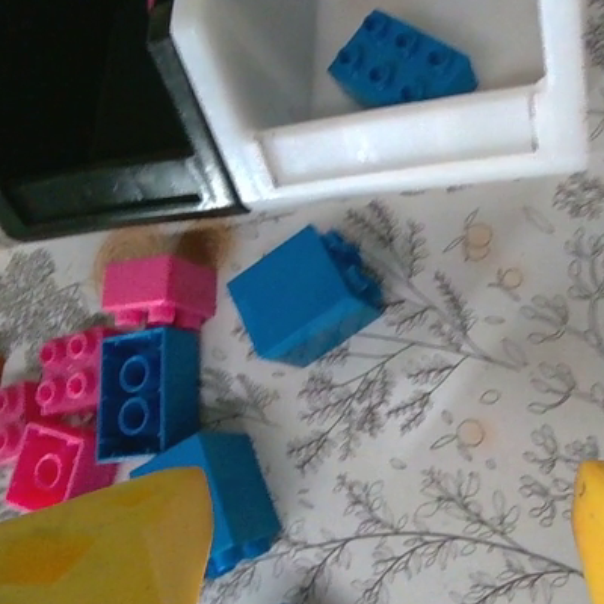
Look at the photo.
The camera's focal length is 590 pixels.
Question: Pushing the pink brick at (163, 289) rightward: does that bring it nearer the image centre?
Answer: Yes

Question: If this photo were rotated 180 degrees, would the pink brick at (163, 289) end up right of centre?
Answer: Yes

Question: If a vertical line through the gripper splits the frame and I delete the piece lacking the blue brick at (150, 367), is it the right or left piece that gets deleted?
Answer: Right

